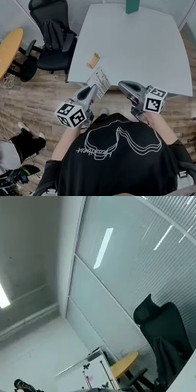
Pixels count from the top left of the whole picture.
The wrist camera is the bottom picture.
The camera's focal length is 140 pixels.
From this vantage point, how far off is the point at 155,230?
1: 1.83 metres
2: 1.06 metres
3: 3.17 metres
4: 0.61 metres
2
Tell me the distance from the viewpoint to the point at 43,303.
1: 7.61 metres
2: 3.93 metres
2
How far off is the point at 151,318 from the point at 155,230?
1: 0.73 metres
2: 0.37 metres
1
